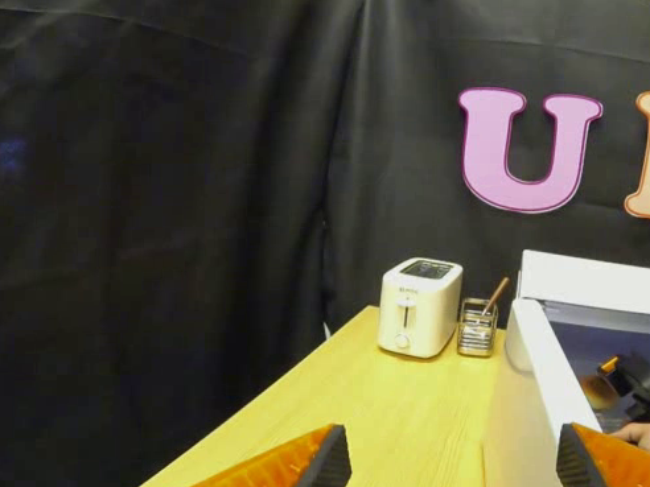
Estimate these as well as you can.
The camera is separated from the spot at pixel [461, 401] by 23 inches.
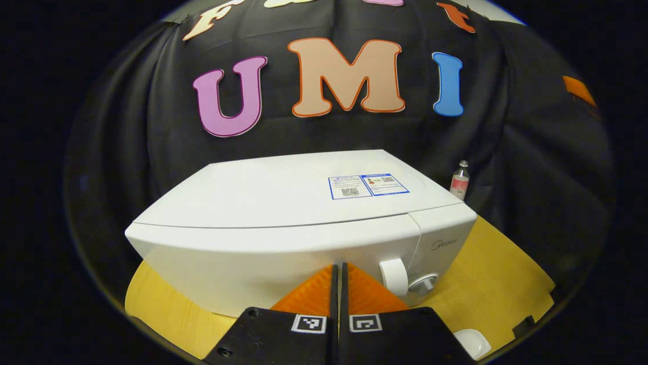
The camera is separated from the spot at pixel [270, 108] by 20 inches.
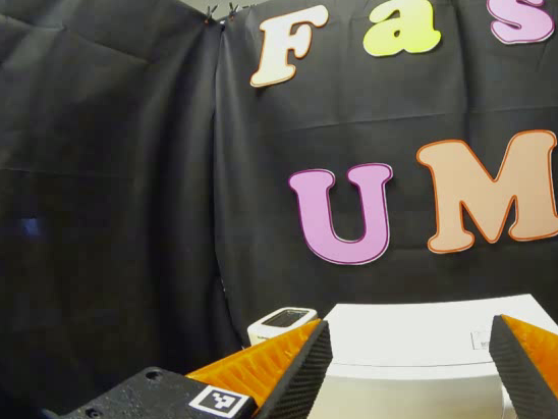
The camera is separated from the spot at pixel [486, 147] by 25 inches.
